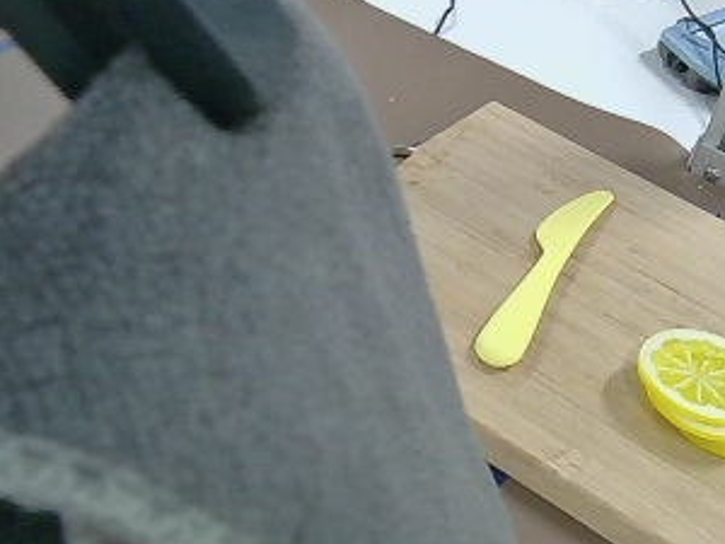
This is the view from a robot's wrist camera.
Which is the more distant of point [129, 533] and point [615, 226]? Point [615, 226].
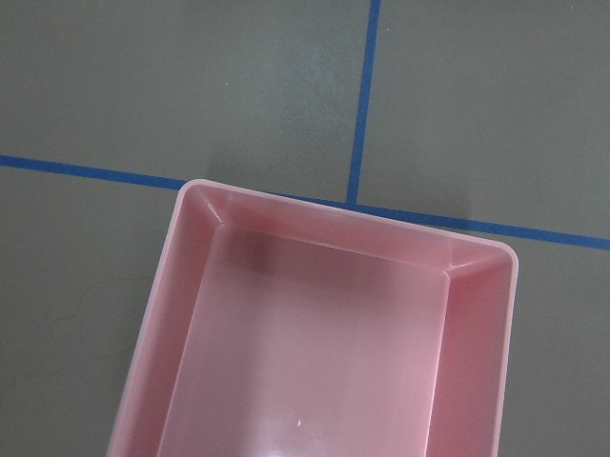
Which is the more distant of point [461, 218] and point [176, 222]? Point [461, 218].
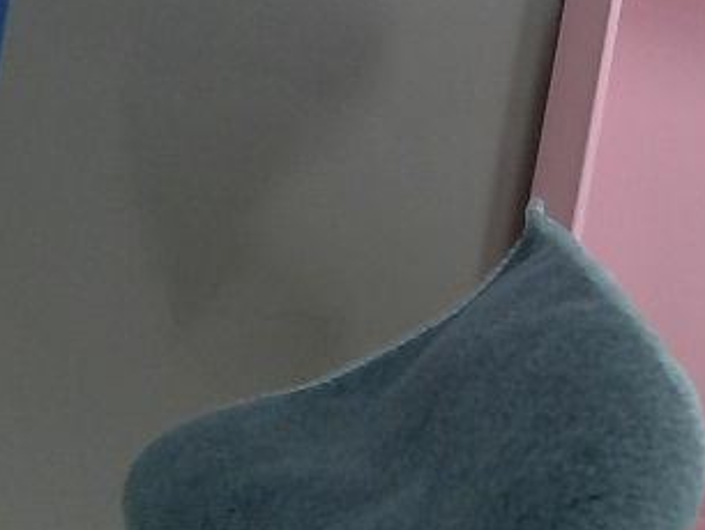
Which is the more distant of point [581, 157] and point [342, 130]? Point [342, 130].
